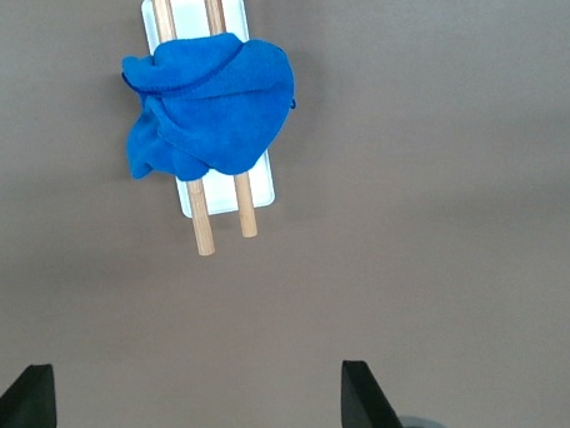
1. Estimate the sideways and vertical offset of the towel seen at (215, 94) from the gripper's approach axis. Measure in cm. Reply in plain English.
The sideways and vertical offset from the gripper's axis to the towel seen at (215, 94) is 0.3 centimetres to the left and 11.7 centimetres up.
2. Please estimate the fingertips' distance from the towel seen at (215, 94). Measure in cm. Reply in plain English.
Distance from the claw tips to the towel seen at (215, 94) is estimated at 26.7 centimetres.
